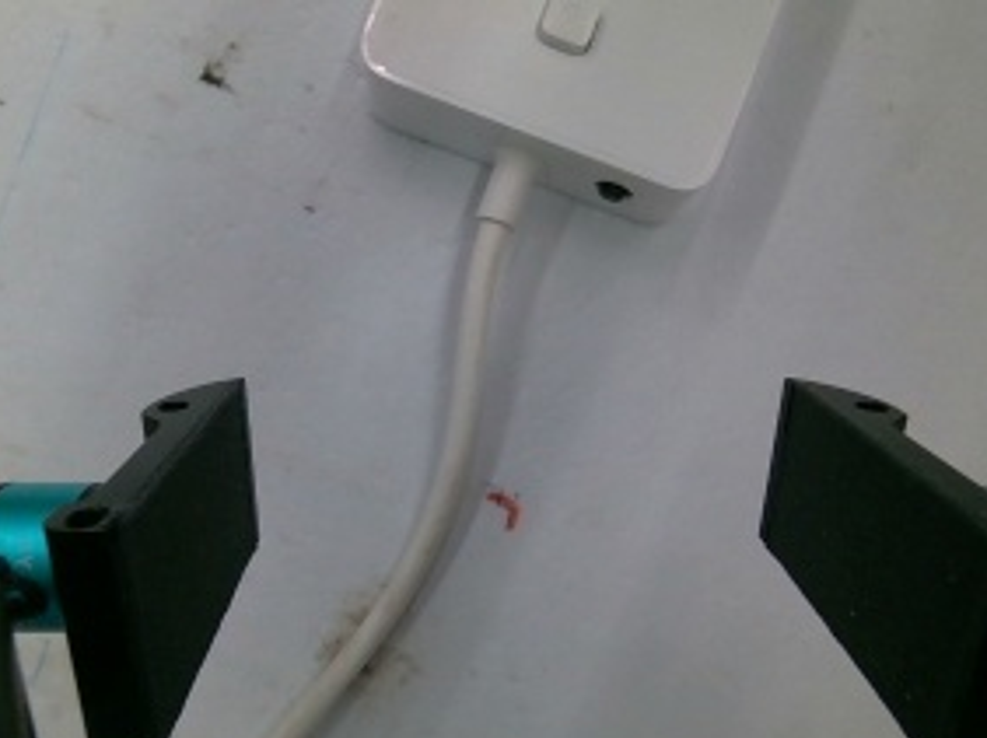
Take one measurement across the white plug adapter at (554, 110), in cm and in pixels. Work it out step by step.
Actual span ≈ 8.4 cm
Edge pixels: (376, 110), (736, 110)
Span in the image = 736 - 376 = 360 px
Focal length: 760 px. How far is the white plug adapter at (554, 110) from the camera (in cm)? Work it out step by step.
Depth = focal length * actual span / span in the image = 760 * 8.4 / 360 = 17.7 cm
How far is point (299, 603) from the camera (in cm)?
19.9
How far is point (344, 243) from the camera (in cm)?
19.9
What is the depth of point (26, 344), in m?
0.20
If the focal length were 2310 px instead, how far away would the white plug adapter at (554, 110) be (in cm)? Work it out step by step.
Depth = focal length * actual span / span in the image = 2310 * 8.4 / 360 = 53.9 cm
